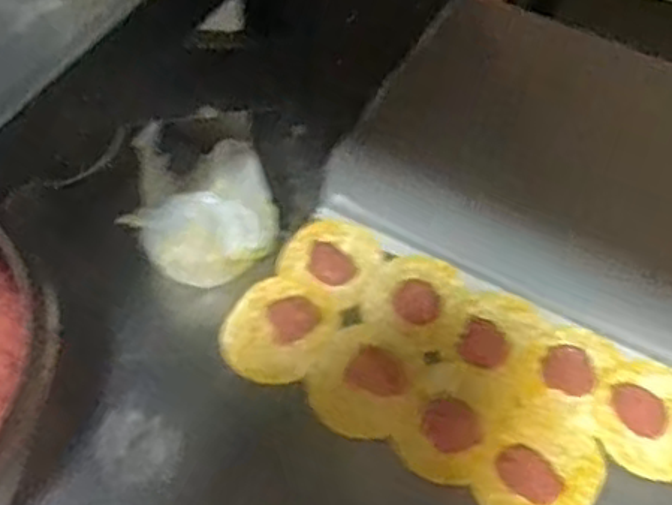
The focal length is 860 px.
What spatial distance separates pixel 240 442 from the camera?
1.875 ft

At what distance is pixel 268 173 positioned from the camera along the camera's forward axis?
60.9 cm

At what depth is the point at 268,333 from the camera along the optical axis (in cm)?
61.5

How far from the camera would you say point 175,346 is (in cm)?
59.6

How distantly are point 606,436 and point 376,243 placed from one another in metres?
0.216

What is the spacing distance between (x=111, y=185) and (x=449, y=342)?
30.9 cm

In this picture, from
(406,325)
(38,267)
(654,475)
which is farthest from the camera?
(406,325)

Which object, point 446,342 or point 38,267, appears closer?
point 38,267

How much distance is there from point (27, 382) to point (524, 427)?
0.318 meters

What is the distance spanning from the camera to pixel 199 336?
0.603 metres

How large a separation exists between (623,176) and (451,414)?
14.96 inches

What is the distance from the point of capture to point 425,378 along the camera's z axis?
0.594m

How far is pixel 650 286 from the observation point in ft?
2.753

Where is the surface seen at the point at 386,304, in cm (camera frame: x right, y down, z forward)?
(3.7, 3.8, 63.1)

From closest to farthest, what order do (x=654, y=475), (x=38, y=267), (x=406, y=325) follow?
(x=38, y=267) < (x=654, y=475) < (x=406, y=325)

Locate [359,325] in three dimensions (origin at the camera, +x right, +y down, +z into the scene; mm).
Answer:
(17, 53, 620)

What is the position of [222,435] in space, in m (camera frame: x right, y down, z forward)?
(-0.076, 0.122, 0.573)

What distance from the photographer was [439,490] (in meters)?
0.554

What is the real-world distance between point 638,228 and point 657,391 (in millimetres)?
289

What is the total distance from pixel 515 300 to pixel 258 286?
0.191m

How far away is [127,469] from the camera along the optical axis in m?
0.554

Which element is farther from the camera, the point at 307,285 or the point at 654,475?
the point at 307,285

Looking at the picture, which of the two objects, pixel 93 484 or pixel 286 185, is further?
pixel 286 185
